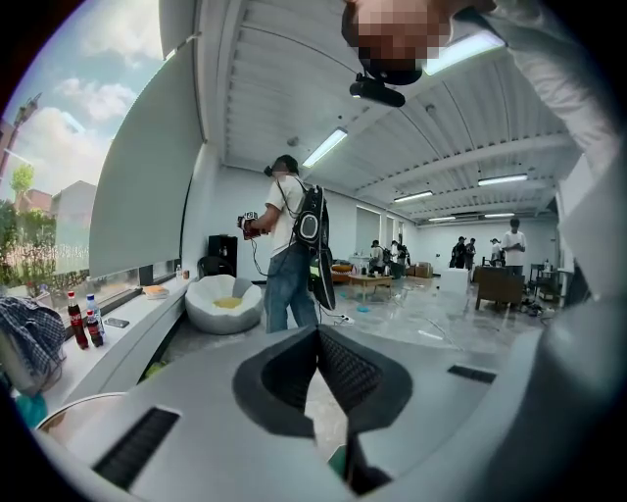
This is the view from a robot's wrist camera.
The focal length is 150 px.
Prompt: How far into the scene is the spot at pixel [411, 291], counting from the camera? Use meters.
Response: 3.06 m

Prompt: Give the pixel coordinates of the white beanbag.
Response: [225, 302]

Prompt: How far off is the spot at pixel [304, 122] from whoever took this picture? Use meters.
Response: 1.88 m

